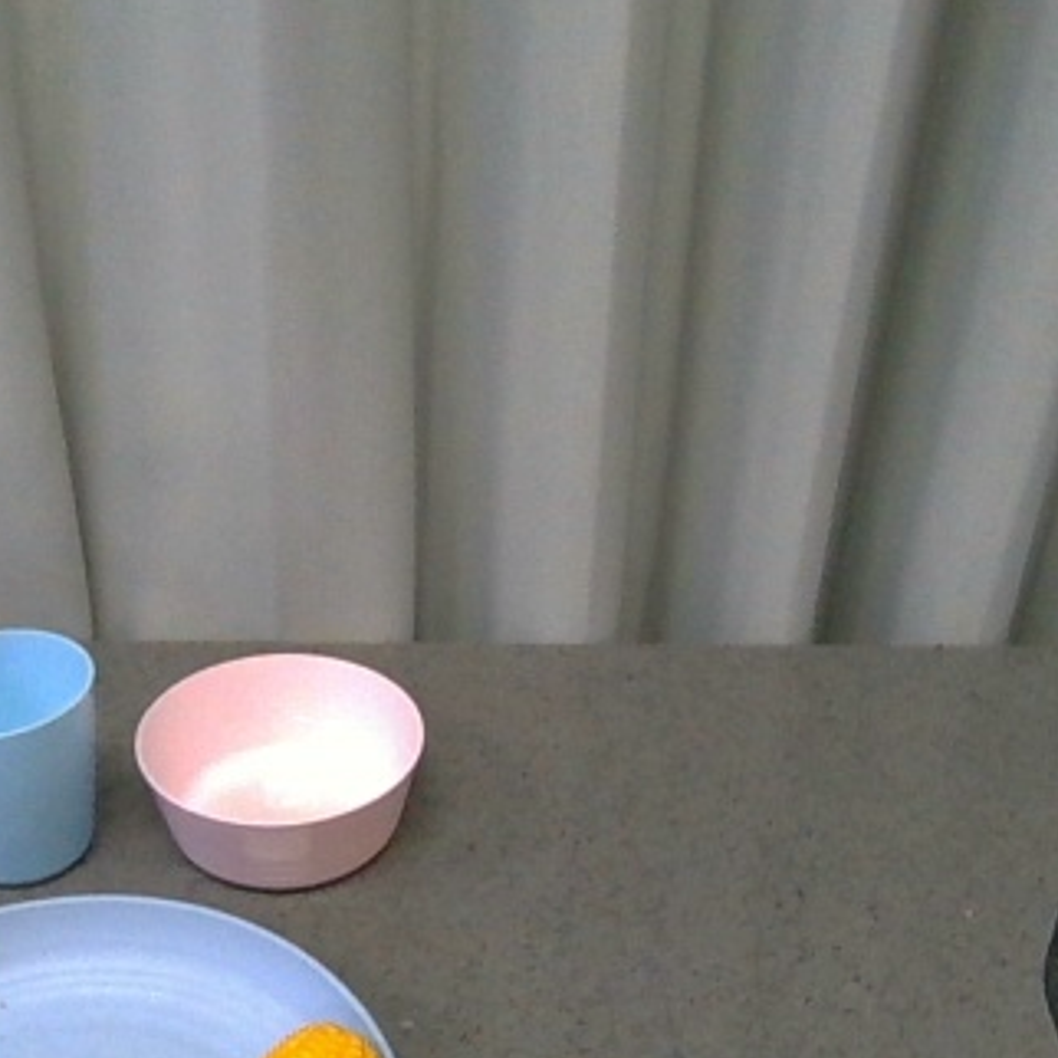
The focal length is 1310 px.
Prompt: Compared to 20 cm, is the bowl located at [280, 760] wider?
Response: Nope

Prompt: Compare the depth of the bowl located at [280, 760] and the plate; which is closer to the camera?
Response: plate

